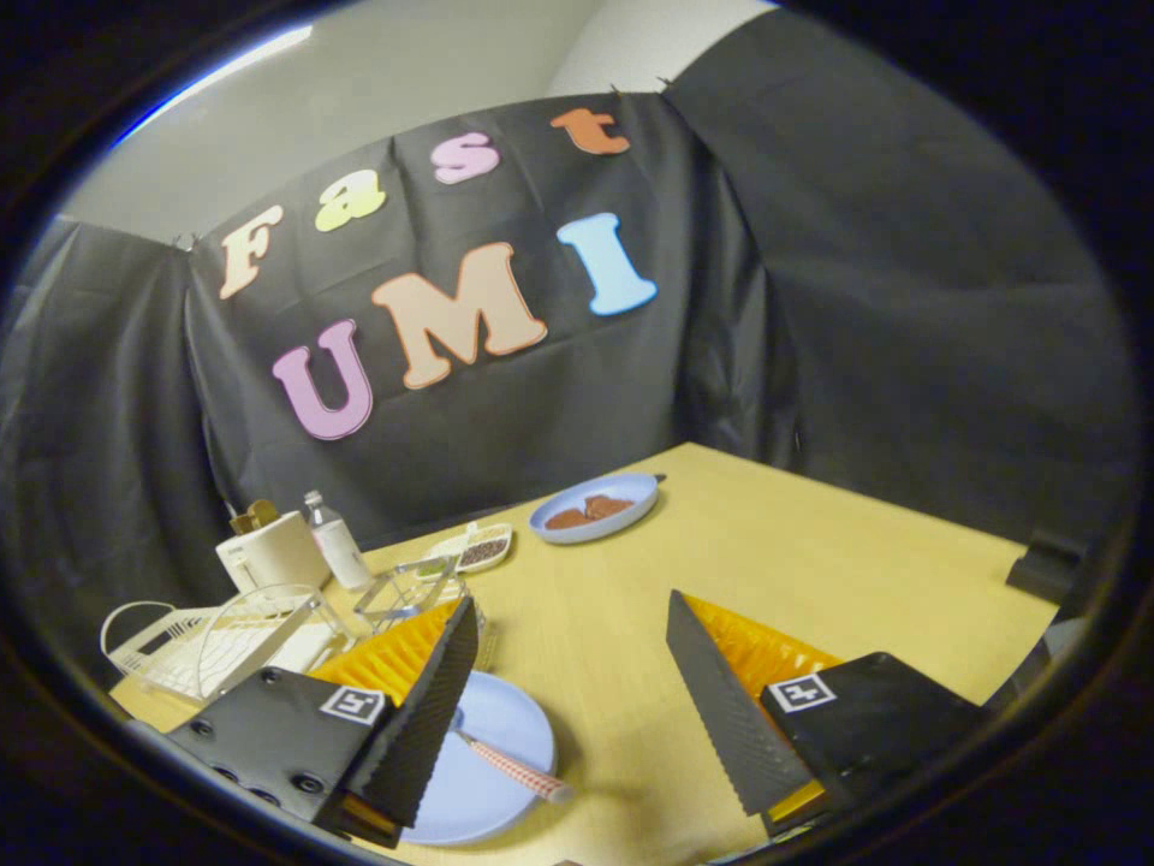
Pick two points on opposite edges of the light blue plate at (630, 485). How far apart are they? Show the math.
Real span ≈ 19.6 cm
Opposite edges: (531, 527), (657, 491)
Apparent span = √((657 − 531)² + (527 − 491)²) = 131 px
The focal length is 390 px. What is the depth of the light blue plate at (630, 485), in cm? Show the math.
Depth = focal length × real span / apparent span = 390 × 19.6 / 131 = 58.4 cm
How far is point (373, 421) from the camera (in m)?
0.919
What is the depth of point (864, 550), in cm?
24.6
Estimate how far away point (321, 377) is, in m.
0.894
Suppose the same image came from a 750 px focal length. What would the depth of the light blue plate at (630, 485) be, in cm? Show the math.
Depth = focal length × real span / apparent span = 750 × 19.6 / 131 = 112.2 cm
